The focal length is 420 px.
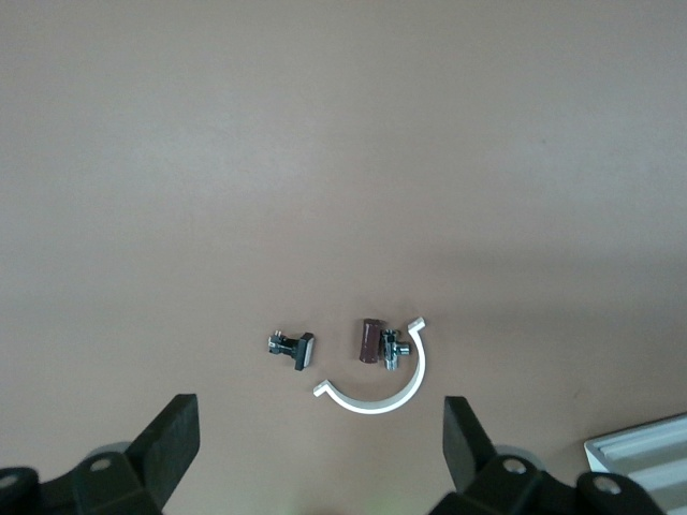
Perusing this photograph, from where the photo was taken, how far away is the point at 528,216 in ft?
1.959

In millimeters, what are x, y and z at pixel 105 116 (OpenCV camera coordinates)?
(-347, -210, 594)

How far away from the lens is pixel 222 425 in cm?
66.2

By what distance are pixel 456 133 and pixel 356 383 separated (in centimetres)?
39.9

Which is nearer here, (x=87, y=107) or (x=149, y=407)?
(x=87, y=107)

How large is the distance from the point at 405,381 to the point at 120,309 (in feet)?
1.484

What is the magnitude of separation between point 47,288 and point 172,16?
1.457ft

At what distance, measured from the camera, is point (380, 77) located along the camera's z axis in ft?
1.885

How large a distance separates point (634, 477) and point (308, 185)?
599 millimetres

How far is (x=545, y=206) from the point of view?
59.4 cm

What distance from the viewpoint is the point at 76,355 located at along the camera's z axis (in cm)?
65.1

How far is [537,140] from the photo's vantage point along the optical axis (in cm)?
58.1

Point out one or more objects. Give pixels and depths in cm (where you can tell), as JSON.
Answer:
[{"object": "black clip", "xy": [295, 348], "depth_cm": 61.5}, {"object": "white curved band", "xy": [376, 407]}, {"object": "small brown clip", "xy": [370, 339], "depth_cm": 60.8}]

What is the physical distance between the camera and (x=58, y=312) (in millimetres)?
641

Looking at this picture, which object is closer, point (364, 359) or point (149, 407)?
point (364, 359)

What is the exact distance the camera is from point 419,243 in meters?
0.608

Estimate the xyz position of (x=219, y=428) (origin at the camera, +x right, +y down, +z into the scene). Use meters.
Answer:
(-0.204, 0.267, 0.663)

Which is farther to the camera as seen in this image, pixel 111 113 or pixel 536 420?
pixel 536 420
